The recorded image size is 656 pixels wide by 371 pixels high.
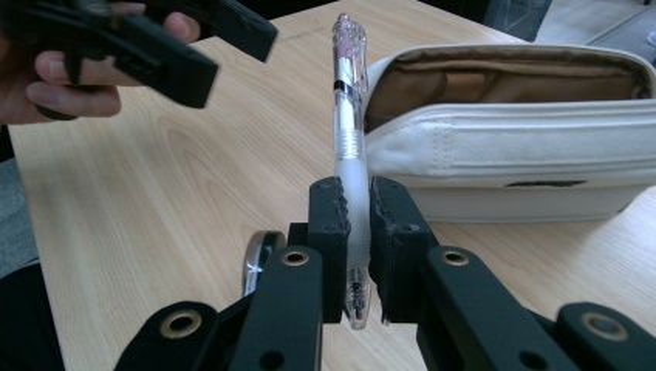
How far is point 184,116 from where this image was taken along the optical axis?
13.72 inches

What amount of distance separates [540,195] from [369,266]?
7.35 inches

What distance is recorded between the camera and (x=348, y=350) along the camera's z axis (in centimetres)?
19.4

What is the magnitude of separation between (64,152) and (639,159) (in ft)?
1.410

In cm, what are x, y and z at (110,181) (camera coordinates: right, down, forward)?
(-18.5, -0.3, 28.6)

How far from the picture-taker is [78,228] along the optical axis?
0.831 feet

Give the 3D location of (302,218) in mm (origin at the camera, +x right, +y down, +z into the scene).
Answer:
(-19, 26, 258)

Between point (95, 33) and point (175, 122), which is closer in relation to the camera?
point (95, 33)

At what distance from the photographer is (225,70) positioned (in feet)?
1.352

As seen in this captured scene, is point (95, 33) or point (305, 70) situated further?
point (305, 70)

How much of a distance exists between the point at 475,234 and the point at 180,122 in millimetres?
293

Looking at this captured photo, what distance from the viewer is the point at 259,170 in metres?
0.294

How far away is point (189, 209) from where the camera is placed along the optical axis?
265 millimetres

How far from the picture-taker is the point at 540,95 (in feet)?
0.765

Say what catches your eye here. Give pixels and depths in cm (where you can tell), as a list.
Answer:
- clear pink pen [348,99]
- white pencil case [511,146]: 16.5 cm

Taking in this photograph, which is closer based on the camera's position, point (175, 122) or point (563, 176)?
point (563, 176)

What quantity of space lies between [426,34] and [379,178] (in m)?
0.458

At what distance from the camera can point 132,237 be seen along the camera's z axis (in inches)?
9.73
